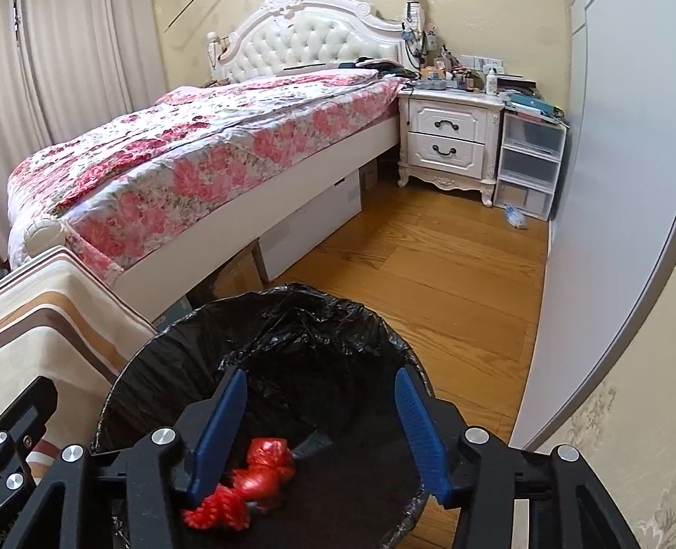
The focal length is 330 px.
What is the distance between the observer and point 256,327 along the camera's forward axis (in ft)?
1.002

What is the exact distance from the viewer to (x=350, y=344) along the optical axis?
0.903ft

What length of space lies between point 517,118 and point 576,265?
0.984m

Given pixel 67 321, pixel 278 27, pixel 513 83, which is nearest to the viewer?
pixel 67 321

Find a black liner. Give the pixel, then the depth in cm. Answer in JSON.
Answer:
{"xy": [331, 311], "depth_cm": 28.4}

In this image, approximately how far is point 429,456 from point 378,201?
162.7cm

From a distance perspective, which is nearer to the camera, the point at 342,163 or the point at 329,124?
the point at 329,124

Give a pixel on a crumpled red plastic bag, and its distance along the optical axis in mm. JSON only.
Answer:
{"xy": [268, 472], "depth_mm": 259}

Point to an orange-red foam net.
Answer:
[218,514]

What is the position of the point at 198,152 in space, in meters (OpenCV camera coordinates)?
(-0.339, -0.306, 0.714)

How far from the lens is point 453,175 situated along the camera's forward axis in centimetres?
155.3

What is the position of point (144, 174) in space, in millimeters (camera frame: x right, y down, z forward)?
(-425, -229, 611)

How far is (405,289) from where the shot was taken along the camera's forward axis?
111.3 centimetres

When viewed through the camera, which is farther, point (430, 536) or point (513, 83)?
point (513, 83)

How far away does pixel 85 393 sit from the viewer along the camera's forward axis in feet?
0.688

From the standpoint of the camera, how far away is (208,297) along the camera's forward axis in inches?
37.27

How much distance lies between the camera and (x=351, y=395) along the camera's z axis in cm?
28.4

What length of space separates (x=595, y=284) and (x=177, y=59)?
11.788 ft

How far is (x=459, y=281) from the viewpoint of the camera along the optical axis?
1.120m

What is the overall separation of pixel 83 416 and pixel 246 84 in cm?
207.1
